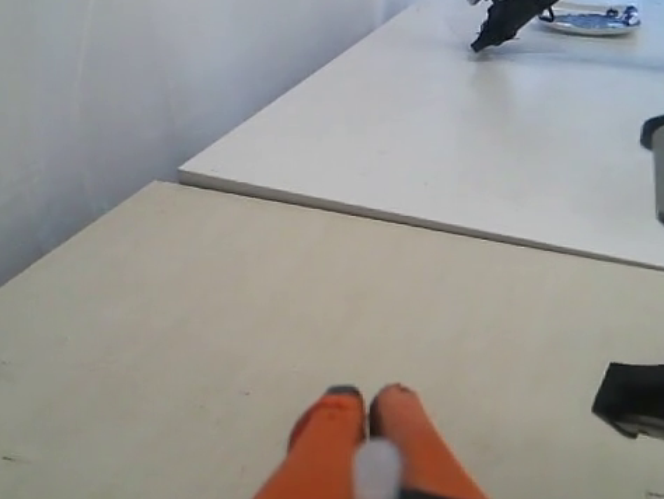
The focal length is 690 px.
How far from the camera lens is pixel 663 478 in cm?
50.8

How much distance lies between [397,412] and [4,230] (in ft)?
2.80

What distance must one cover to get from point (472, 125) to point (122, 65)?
53.1cm

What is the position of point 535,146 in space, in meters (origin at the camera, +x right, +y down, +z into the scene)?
(0.307, -0.155, 1.028)

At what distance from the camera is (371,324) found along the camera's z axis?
2.214 feet

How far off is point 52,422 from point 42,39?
480 mm

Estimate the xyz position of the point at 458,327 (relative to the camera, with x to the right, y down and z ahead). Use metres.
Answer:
(0.124, 0.076, 0.668)

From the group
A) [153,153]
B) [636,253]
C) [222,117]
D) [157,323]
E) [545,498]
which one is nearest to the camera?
[545,498]

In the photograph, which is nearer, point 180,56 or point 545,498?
point 545,498

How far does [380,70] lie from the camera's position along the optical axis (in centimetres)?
133.7

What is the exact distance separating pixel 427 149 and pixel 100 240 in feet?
1.56

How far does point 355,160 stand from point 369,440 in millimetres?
896

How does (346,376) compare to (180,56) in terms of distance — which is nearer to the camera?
(346,376)

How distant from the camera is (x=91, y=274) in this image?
0.76 metres

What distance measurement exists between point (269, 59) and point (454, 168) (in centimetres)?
47.8

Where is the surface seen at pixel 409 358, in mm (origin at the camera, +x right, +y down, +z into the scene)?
(72, 100, 631)

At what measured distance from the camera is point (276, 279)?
29.29 inches

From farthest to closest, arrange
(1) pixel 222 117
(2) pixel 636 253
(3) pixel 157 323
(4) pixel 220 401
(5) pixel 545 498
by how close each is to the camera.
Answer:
(1) pixel 222 117 > (2) pixel 636 253 > (3) pixel 157 323 > (4) pixel 220 401 > (5) pixel 545 498

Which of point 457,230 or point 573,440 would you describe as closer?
point 573,440

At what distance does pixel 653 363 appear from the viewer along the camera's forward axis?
2.026 ft

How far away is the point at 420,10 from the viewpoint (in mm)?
1769

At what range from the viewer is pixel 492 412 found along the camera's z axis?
1.872 ft

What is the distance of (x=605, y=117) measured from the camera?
1130mm
